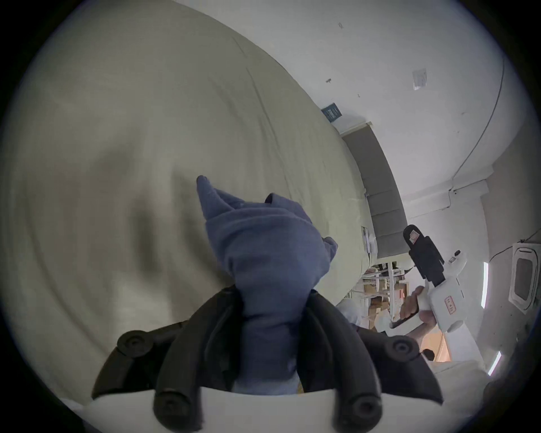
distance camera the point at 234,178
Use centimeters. That's 19 centimeters.
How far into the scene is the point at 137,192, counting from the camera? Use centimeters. 10 centimeters, roughly.
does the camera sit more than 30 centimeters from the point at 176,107 No
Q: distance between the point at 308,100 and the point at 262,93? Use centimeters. Approximately 60 centimeters.
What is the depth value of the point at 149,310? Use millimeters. Its depth is about 88 millimeters.
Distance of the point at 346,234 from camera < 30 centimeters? No
